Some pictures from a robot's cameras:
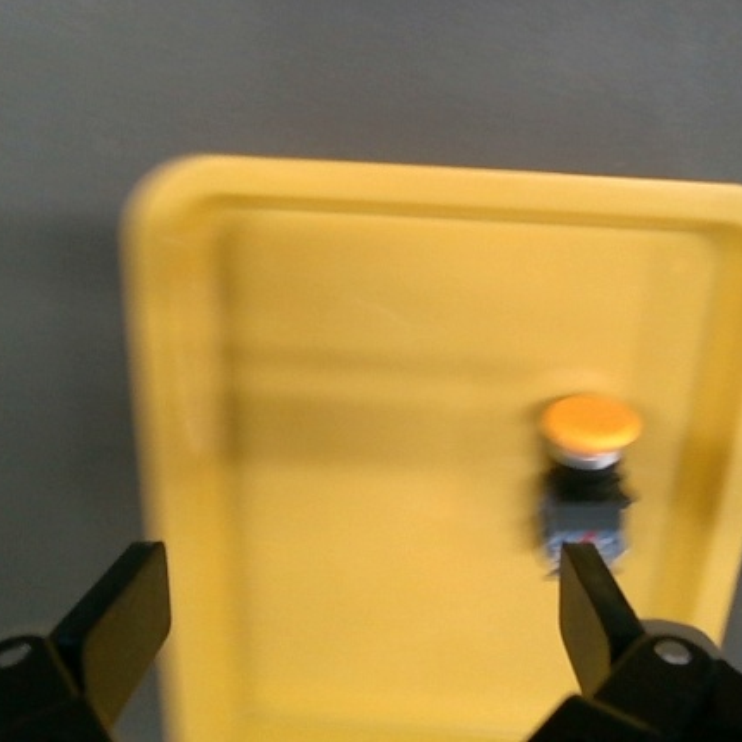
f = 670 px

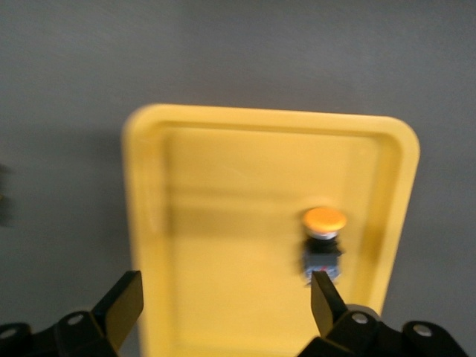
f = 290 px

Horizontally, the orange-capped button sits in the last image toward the right.
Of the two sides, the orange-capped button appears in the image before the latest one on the right.
